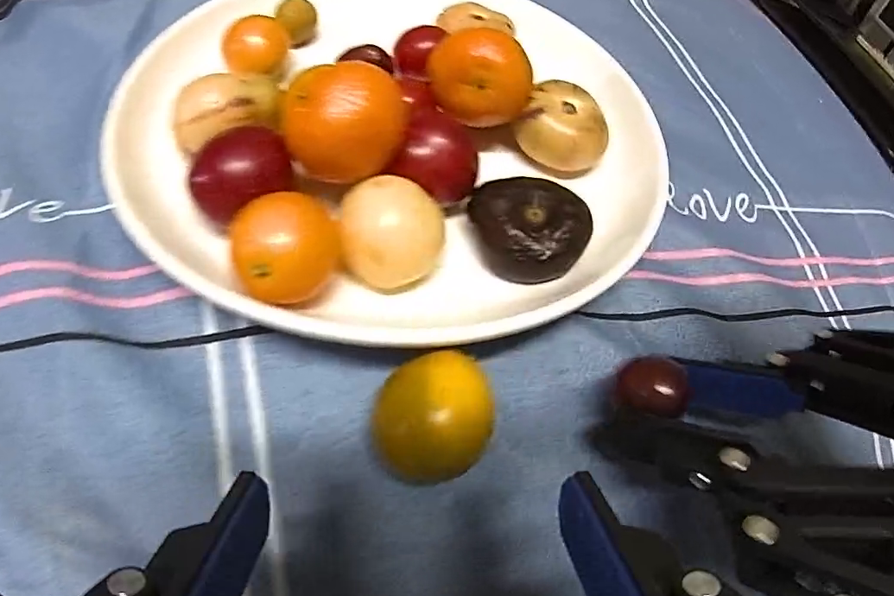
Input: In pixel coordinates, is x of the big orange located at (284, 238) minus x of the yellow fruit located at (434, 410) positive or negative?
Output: Negative.
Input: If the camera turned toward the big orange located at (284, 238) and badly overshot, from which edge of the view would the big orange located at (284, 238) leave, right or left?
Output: Right.
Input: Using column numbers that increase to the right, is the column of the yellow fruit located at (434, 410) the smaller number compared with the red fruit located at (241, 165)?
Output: No.
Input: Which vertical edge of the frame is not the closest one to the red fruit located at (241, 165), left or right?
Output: Right.
